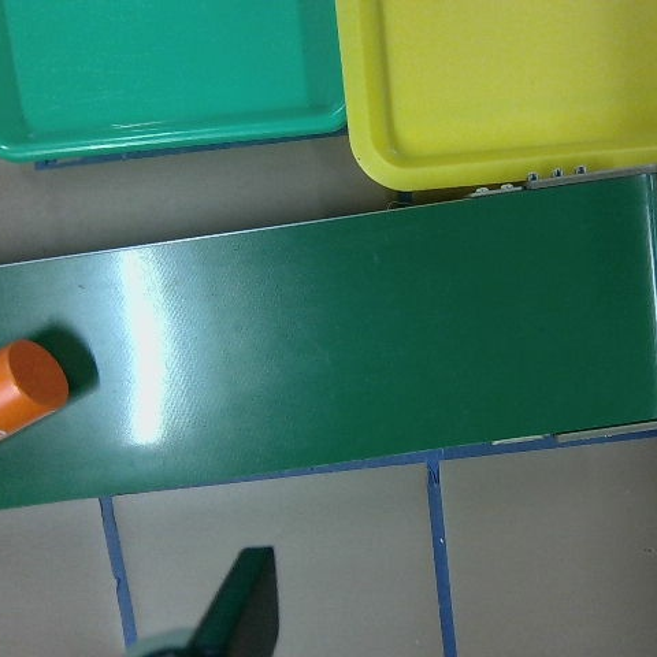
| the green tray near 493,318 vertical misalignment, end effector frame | up: 0.038m |
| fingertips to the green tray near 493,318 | 0.239m |
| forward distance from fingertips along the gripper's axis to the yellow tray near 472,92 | 0.294m |
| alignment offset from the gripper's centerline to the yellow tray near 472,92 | right: 0.024m, then up: 0.187m |
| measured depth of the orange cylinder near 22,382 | 0.367m |
